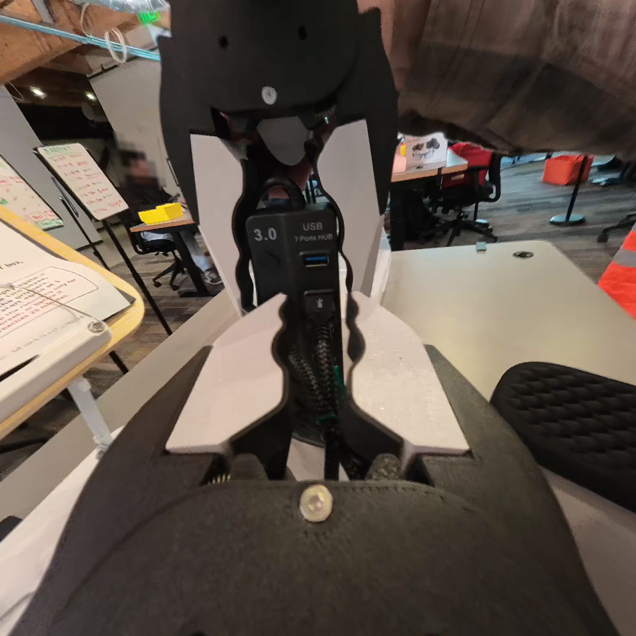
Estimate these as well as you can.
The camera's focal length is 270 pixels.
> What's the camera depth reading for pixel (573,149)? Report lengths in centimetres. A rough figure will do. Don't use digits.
twenty centimetres
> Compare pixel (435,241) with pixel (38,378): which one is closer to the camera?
pixel (38,378)
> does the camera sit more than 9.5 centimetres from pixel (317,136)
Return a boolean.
true
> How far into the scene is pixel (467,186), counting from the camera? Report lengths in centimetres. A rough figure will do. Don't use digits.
two hundred six centimetres
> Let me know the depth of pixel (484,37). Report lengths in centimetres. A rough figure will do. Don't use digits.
fifteen centimetres
